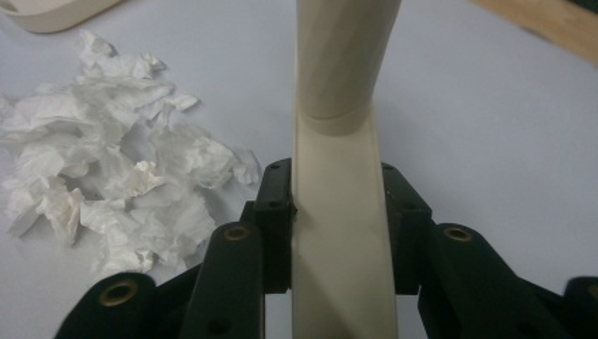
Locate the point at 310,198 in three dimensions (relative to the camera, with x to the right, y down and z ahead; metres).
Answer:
(0.004, 0.008, 0.087)

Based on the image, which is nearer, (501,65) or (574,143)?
(574,143)

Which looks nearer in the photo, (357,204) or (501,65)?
(357,204)

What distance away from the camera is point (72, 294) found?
0.518 ft

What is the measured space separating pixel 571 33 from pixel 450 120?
18.3 centimetres

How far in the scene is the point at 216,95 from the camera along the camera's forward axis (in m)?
0.216

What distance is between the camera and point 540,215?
18.0 centimetres

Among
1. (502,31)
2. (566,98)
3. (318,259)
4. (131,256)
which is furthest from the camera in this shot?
(502,31)

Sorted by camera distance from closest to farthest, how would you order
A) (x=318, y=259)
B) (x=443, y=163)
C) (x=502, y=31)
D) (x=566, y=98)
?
1. (x=318, y=259)
2. (x=443, y=163)
3. (x=566, y=98)
4. (x=502, y=31)

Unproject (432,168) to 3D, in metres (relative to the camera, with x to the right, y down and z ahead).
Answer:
(0.084, 0.000, 0.193)

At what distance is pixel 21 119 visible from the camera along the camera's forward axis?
20.5cm

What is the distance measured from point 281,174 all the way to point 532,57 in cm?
25.0

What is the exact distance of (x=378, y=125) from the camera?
20.7cm

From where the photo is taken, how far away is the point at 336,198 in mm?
87

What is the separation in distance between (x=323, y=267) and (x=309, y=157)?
0.032 meters

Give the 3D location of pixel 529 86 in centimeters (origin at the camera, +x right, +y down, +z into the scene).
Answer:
(17.0, -6.0, 22.3)

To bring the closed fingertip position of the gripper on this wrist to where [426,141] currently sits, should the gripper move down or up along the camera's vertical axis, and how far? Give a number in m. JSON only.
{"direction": "up", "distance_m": 0.024}

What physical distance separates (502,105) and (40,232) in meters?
0.305

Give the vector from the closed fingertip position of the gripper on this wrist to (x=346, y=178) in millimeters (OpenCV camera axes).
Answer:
(5, -4, -23)

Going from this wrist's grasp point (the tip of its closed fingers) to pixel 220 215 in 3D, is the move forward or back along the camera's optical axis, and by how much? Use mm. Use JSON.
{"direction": "forward", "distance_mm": 65}

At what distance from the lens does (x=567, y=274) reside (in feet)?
0.542

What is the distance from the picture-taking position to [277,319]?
0.148m

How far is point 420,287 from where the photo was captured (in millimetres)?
75

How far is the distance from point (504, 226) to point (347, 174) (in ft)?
0.458

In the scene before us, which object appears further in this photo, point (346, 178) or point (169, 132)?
point (169, 132)

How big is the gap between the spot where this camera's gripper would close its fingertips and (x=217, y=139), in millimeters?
110

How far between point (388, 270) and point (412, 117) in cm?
15.6
